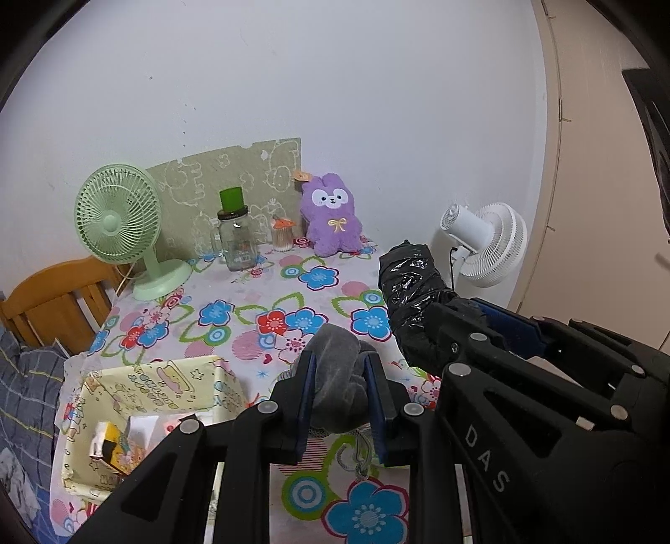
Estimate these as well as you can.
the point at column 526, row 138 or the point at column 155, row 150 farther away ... the point at column 526, row 138
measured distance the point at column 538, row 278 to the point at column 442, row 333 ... 49.2 in
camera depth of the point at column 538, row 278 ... 37.7 in
